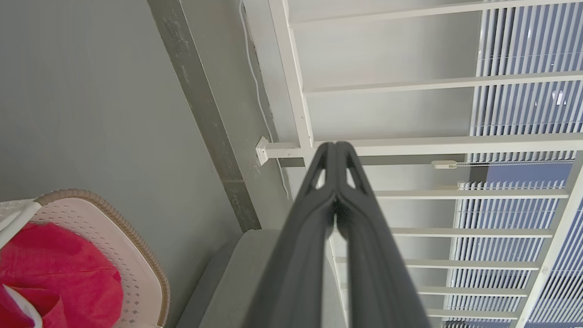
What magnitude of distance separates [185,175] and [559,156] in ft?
3.625

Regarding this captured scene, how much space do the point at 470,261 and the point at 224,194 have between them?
94.9 cm

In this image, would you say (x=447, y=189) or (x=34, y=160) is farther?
(x=447, y=189)

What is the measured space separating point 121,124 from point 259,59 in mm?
547

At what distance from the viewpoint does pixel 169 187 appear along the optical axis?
689 millimetres

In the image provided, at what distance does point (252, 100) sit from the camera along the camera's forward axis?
36.49 inches

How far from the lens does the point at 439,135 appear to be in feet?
3.435

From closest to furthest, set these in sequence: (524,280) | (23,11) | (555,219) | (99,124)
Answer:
(23,11) → (99,124) → (555,219) → (524,280)

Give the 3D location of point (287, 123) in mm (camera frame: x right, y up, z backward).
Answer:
(-14, 156, -1119)

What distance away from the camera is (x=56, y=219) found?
416mm

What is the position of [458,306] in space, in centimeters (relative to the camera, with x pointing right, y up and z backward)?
(74.5, -64.0, -129.5)

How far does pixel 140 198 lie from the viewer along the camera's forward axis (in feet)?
2.007

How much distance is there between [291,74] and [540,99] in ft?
2.370

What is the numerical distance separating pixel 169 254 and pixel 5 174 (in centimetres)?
35.4

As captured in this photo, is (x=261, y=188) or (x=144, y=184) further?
(x=261, y=188)

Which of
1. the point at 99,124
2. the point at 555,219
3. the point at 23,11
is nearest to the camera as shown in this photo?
the point at 23,11

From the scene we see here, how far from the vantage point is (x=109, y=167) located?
54.8 cm

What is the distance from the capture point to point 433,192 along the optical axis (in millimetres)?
927

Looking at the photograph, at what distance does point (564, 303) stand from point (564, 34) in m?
1.299

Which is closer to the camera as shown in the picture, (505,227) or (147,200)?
(147,200)

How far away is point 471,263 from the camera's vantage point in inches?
42.98

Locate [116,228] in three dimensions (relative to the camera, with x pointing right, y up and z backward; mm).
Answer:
(-231, -85, -423)

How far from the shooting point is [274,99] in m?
1.071
